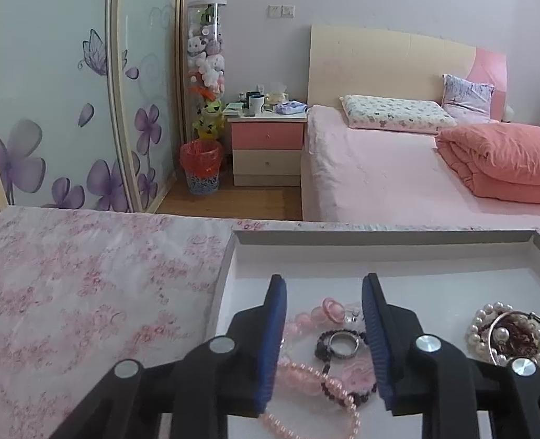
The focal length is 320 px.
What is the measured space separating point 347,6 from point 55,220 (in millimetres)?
2099

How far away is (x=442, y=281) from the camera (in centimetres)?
26.2

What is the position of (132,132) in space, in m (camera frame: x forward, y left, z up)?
(1.484, 0.712, 0.423)

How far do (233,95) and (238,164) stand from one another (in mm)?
524

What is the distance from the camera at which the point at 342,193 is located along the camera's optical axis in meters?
1.068

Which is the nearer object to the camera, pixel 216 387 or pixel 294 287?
pixel 216 387

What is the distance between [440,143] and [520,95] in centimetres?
139.4

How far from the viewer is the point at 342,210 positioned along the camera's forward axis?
991mm

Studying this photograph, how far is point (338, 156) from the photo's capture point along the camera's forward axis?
1.330 m

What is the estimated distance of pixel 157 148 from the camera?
5.971 ft

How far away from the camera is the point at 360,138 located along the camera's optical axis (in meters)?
1.524

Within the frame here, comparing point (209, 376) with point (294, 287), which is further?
point (294, 287)

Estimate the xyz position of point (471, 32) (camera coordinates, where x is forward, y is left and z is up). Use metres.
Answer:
(1.687, -1.400, 1.361)

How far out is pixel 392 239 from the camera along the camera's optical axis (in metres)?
0.281

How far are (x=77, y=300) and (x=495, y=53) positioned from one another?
2.628m

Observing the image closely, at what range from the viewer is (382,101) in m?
1.804

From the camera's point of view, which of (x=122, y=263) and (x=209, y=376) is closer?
(x=209, y=376)

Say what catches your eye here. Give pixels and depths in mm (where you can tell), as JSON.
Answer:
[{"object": "shallow white tray", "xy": [378, 255], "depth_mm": 285}, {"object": "silver ring", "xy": [342, 345]}, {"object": "red bin", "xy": [201, 166], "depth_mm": 1877}, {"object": "dark bead bracelet", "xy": [358, 397]}, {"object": "pink bed", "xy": [404, 173], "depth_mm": 1187}, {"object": "pink bead bracelet", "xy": [313, 432]}]
